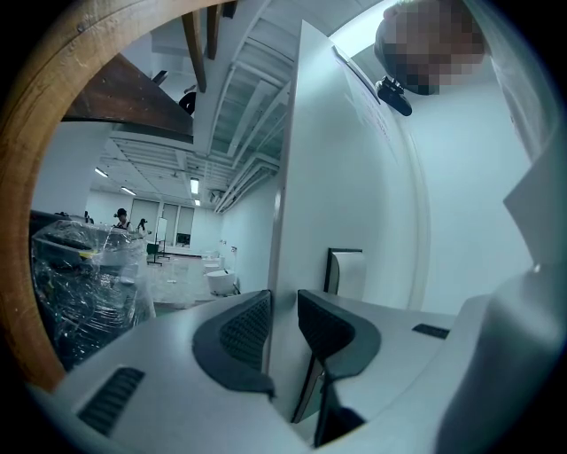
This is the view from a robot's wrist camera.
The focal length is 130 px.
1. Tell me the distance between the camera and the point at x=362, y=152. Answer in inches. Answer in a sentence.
The point at x=362, y=152 has a depth from the camera of 6.9 in.
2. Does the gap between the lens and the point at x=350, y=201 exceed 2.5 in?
Yes
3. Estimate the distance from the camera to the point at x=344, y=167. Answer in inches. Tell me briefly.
The point at x=344, y=167 sits 5.8 in from the camera.
